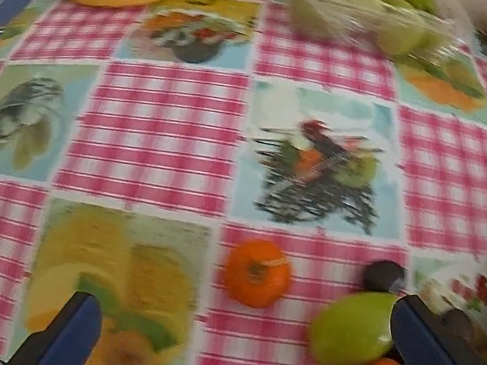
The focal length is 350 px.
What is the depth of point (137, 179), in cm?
22.2
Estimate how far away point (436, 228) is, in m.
0.218
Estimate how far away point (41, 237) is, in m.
0.200
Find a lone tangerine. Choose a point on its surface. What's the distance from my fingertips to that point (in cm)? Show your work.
Where the fingertips would meet: at (242, 283), depth ≈ 13.1 cm
Lone tangerine: at (257, 273), depth ≈ 16.9 cm
Forward = object depth − fingertip depth = 16.9 − 13.1 = 3.8 cm
Right of the fingertips ≈ 0.7 cm
Down from the fingertips ≈ 0.5 cm
Distance = √(forward² + right² + down²) = √(3.8² + 0.7² + 0.5²) = 3.9 cm
